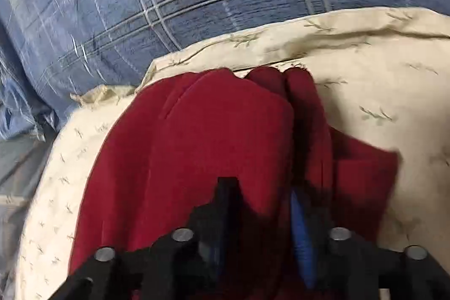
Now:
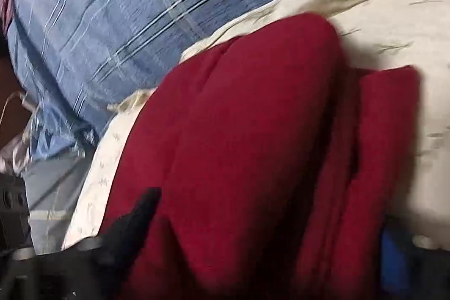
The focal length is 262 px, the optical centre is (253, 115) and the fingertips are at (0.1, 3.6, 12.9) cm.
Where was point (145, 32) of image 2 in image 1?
[116, 30]
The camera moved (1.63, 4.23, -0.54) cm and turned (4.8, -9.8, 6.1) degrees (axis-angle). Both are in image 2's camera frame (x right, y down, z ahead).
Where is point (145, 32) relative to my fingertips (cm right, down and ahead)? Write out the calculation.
Same point in image 1: (116, 30)
Lens distortion: large, but it mostly cancels out here
Without the rotation = (116, 30) rotated by (-4.8, 9.8, -6.1) degrees = (165, 70)
Disparity in y = 70 − 32 = 38 px
Pixels from centre = 70 − 115 = -45 px
Depth = (focal length × move down − pixels from centre × move ahead) ÷ disparity = (262 × 4.23 − (-45) × (-0.54)) ÷ 38 = (1108.26 − 24.3) ÷ 38 = 1083.96 ÷ 38 = 28.5 cm
Right of the camera ≈ -13.0 cm
Down from the camera ≈ -10.0 cm
Offset = (right, down, depth) − fingertips = (-13.0, -10.0, 28.5) − (0.1, 3.6, 12.9) = (-13.1, -13.6, 15.6) cm
Is that point where the fingertips would close? no
